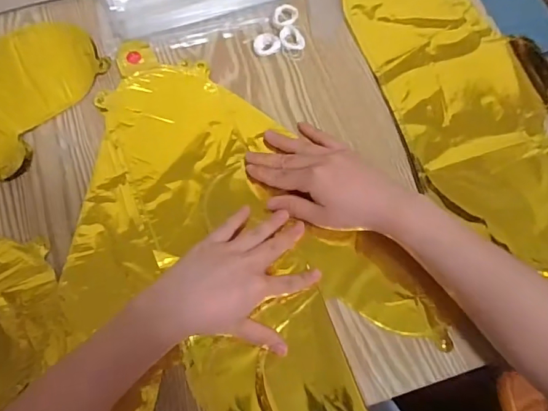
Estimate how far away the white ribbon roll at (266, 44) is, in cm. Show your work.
Edge pixels: (252, 44), (281, 44)
True span ≈ 3.0 cm
Apparent span = 281 - 252 = 29 px
Focal length ≈ 460 px
Depth = focal length × true span / apparent span = 460 × 3.0 / 29 = 47.6 cm
